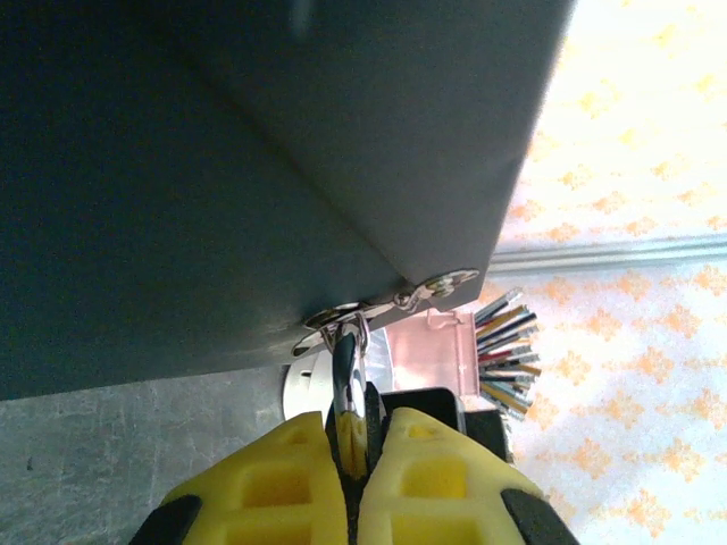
Report the depth value at the spot at (699,518). Roughly is fine.
62 cm
Is the spot at (637,141) more in the foreground than the spot at (314,525)? Return a boolean.
false
What depth does the camera see the spot at (723,383) at? Roughly is fine.
68 cm
What's the depth of the spot at (527,452) in this frame? Roughly is fine.
70 cm
Tell me the distance between the camera and the spot at (596,516). Roughly is fine.
64 cm
Has the spot at (650,50) got more than 90 cm of space between it and the camera? Return a boolean.
false
